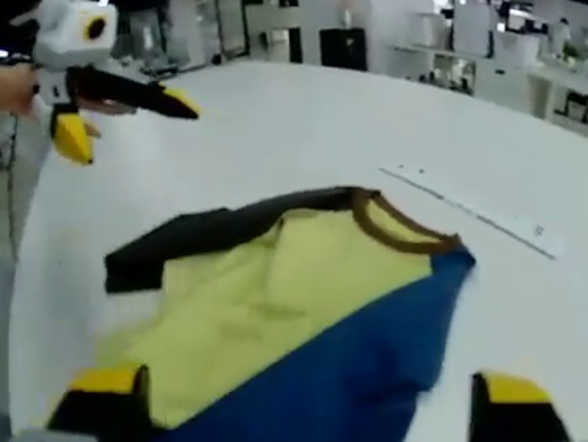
The vector from the garment near [283, 343] to the spot at pixel [364, 164] has a length of 35 cm.
The range from the camera to the garment near [283, 343] is 25 cm.
Measured from the camera, the spot at pixel [420, 184] is 45 cm away.
Comparing the spot at pixel [548, 25] with the spot at pixel [525, 284], the object at greater depth is the spot at pixel [548, 25].
The camera sees the spot at pixel [229, 434] at a depth of 17 cm.
